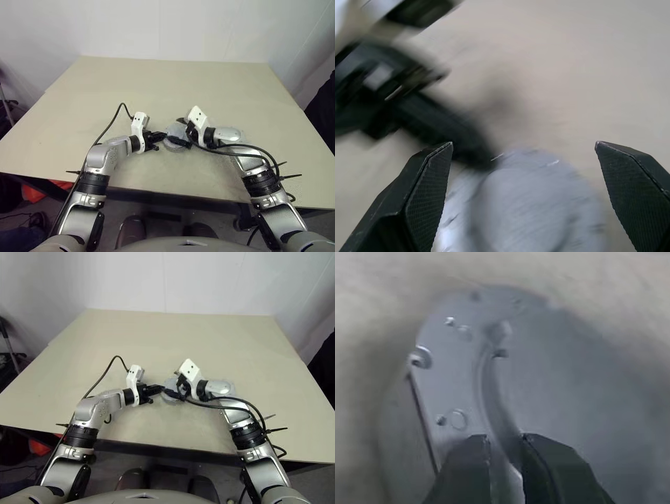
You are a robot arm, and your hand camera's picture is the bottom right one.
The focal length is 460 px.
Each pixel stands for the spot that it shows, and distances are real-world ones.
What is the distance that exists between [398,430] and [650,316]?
195mm

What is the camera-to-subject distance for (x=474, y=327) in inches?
4.96

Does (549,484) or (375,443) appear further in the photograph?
(375,443)

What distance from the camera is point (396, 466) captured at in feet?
0.370

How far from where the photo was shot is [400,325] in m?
0.154

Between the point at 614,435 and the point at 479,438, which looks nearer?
the point at 479,438

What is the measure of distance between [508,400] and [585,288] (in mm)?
144

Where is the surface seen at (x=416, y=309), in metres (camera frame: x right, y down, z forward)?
(-0.030, -0.024, 0.162)

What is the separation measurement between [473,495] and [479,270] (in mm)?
142

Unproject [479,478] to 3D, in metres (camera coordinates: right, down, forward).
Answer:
(-0.004, 0.017, 0.077)

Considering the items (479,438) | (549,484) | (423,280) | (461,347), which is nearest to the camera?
(549,484)

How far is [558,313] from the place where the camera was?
148 mm

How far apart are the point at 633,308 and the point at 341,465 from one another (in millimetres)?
195

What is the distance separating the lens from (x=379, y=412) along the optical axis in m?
0.127

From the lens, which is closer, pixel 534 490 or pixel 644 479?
pixel 534 490

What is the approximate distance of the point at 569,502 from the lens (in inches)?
2.81

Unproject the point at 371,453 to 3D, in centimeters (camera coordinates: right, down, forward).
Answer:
(-3.5, 2.0, 12.0)

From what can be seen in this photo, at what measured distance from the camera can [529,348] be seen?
13.2cm

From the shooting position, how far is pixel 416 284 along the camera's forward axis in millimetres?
170

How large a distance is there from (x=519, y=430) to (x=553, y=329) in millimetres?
42

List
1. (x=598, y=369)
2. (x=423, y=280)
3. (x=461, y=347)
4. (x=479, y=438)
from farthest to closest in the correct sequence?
(x=423, y=280)
(x=598, y=369)
(x=461, y=347)
(x=479, y=438)

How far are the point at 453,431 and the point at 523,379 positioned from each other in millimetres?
28

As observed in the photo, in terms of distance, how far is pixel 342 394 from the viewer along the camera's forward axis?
125 mm
